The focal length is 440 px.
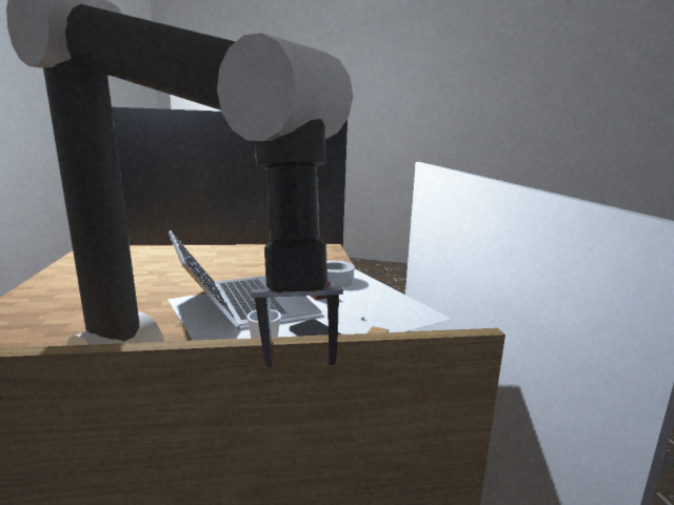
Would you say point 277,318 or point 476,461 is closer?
point 476,461

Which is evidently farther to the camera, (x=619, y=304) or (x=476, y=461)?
(x=619, y=304)

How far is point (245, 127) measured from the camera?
1.351 ft

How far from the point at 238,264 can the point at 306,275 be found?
3.483 feet

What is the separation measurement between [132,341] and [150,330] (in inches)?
1.27

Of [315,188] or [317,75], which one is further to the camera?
[315,188]

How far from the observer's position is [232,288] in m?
1.207

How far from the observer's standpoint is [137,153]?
155.6 cm

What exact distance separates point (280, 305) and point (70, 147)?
0.640 m

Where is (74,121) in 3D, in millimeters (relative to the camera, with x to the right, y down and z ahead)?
(-326, -162, 546)

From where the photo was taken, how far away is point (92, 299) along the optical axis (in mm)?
603

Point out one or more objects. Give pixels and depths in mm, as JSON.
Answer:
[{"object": "laptop", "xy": [241, 293], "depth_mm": 1177}]

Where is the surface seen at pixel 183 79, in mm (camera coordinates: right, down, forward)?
(-157, -177, 450)

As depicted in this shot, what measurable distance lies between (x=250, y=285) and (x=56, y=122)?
2.428 feet

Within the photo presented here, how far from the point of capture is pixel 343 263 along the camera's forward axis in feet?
4.411

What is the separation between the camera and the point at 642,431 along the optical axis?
0.698 m

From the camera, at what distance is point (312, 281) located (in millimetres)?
442

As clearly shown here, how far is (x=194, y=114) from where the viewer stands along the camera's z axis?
1.550m
